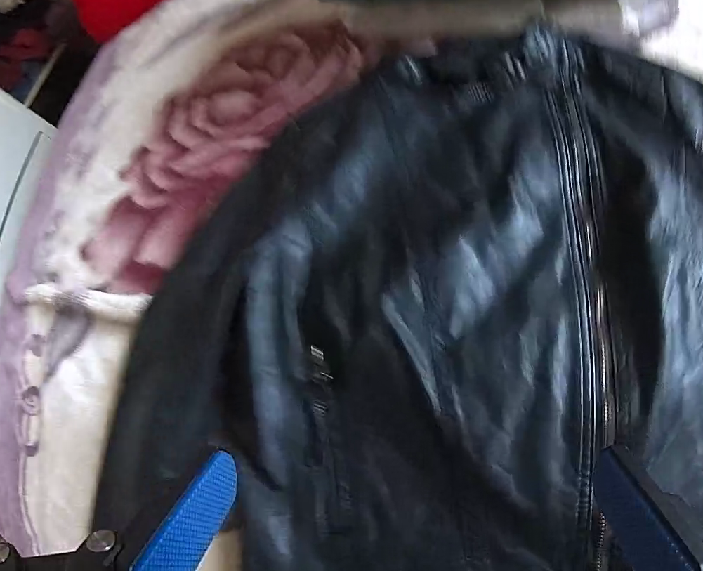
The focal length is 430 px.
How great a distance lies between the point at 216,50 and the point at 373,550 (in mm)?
647

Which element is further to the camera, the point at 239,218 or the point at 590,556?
the point at 239,218

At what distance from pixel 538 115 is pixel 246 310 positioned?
255 millimetres

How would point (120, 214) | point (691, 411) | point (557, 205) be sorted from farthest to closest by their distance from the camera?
point (120, 214)
point (557, 205)
point (691, 411)

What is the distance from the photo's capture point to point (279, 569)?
0.253m

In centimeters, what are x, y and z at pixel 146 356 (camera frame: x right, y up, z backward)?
(-17.9, -5.7, -34.2)

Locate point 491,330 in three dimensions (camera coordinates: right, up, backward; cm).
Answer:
(8.6, -2.7, -25.5)

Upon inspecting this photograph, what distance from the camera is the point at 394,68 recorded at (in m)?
0.341

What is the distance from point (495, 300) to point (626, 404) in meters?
0.105

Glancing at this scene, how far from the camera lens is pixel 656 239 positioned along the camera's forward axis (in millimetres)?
217

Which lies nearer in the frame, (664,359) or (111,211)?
(664,359)

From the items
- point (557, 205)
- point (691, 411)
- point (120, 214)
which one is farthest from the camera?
point (120, 214)

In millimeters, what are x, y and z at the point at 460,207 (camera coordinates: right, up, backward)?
(73, 54, -286)

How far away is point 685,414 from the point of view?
187 millimetres

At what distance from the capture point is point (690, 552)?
5.2 cm

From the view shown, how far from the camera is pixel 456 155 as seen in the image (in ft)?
0.975

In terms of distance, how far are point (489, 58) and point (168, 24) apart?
2.321 ft

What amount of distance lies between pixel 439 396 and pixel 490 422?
0.035m

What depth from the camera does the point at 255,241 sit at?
1.049 ft

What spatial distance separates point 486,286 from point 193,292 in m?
0.223

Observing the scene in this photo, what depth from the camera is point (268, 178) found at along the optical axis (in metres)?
0.353

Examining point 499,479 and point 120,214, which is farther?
point 120,214

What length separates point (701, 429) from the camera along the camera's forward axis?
18.1cm
